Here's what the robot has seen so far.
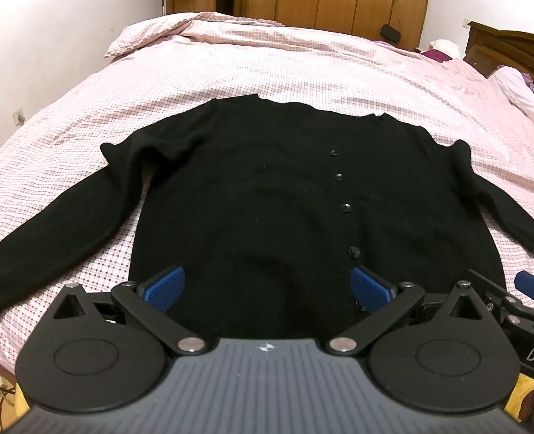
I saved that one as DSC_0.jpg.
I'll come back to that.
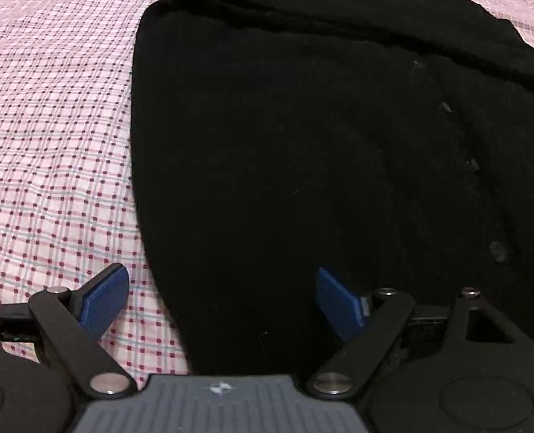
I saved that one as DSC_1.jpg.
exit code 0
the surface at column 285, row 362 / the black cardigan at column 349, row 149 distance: 11.8 cm
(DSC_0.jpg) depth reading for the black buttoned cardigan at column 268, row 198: 27.5 cm
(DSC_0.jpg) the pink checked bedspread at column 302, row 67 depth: 62.0 cm
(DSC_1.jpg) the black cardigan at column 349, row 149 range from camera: 20.2 cm
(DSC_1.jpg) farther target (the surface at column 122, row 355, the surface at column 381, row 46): The surface at column 381, row 46
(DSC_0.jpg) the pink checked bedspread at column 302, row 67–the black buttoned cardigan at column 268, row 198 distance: 52.9 cm
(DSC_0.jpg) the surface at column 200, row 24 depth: 81.4 cm
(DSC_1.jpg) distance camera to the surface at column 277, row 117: 20.8 cm
